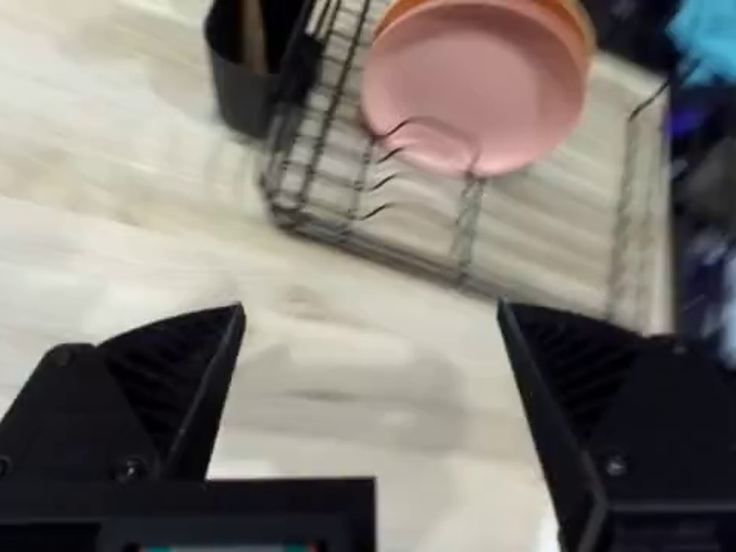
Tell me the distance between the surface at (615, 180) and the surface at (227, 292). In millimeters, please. 418 millimeters.
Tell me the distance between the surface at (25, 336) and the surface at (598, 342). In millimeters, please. 385 millimeters.
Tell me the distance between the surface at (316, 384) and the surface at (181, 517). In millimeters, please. 349 millimeters.
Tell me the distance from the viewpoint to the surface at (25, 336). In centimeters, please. 39.4 centimeters.
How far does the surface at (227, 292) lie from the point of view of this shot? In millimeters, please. 442 millimeters.
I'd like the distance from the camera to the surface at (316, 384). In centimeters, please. 44.8 centimeters.
